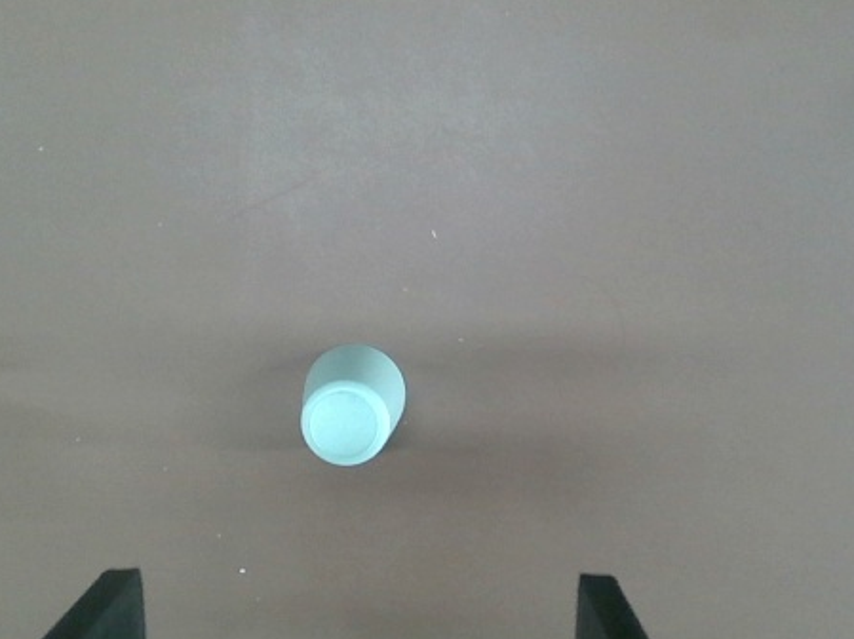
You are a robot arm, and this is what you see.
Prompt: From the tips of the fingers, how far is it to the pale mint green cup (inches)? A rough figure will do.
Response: 12 inches

